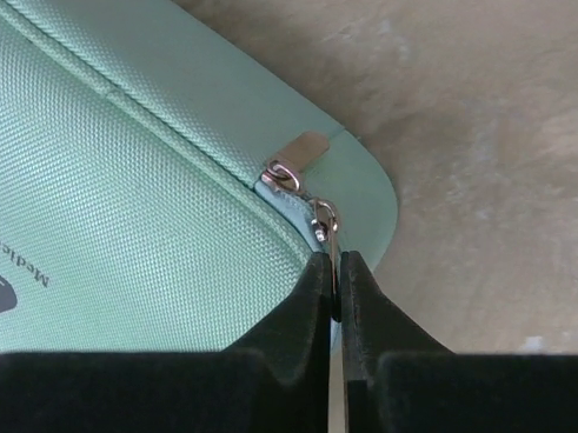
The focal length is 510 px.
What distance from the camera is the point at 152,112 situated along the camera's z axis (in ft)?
0.544

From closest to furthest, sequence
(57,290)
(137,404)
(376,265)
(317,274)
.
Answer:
(137,404) → (317,274) → (57,290) → (376,265)

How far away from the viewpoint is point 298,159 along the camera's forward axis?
160mm

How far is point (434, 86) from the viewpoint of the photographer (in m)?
0.212

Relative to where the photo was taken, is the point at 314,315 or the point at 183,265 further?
the point at 183,265

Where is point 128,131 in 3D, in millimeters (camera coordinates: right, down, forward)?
(-49, -27, 165)

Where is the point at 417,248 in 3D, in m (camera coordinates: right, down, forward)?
(0.061, 0.015, 0.238)

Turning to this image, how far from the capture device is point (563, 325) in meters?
0.222

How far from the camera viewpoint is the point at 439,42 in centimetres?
20.6

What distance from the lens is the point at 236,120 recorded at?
0.554 ft

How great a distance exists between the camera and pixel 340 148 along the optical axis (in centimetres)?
18.9

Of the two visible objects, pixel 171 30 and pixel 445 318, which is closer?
pixel 171 30

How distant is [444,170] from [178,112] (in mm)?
119

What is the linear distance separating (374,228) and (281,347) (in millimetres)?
125

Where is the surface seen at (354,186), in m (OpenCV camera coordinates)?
(0.024, -0.011, 0.185)

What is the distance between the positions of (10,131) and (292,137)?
0.093 metres

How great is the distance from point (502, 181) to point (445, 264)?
47mm

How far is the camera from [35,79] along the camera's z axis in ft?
0.560

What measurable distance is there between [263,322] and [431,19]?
163 mm

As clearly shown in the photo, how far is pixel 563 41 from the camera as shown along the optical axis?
0.188 meters

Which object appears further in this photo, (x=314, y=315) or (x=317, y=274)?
(x=317, y=274)

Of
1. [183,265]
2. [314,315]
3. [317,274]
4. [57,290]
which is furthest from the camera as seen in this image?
[57,290]

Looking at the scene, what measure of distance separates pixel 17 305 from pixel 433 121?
0.605 feet
